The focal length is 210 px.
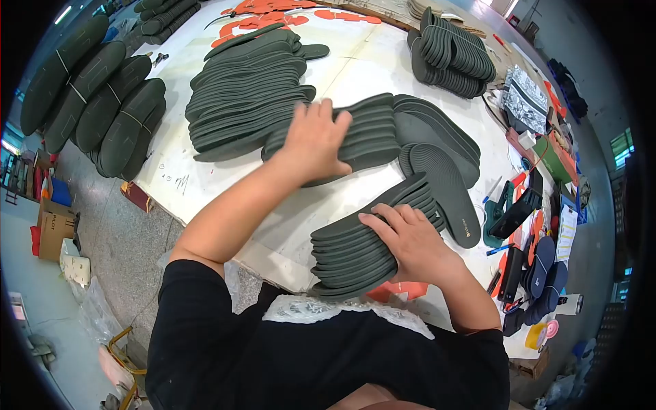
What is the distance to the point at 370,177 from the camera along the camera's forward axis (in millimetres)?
430

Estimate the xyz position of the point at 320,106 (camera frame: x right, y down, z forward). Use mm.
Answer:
(2, -153, 303)

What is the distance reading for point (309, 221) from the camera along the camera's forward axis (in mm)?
408

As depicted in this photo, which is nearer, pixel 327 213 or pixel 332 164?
pixel 332 164

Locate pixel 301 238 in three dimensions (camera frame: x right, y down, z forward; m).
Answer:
(-0.033, 0.064, 0.399)

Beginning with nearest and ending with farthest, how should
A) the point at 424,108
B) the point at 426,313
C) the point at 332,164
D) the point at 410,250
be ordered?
the point at 410,250 → the point at 332,164 → the point at 426,313 → the point at 424,108

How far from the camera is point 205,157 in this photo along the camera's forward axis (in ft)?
1.171

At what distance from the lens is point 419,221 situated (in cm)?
29.7

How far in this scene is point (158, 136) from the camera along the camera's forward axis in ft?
1.469

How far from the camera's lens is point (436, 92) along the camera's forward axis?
19.46 inches

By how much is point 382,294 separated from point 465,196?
0.274 m

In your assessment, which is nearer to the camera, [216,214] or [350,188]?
[216,214]

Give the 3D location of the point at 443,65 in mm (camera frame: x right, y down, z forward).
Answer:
(317, -355, 377)

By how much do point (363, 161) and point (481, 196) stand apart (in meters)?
0.344

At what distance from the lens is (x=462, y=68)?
38.3 cm

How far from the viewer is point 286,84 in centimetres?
39.9

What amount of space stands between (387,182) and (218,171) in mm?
368

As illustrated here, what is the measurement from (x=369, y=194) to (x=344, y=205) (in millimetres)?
58

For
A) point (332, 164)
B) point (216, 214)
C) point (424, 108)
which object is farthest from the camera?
point (424, 108)

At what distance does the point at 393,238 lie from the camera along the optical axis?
0.289m

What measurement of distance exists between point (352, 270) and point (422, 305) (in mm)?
229

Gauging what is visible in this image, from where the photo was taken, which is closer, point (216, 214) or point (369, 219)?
point (216, 214)

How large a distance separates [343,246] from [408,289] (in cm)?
20.5
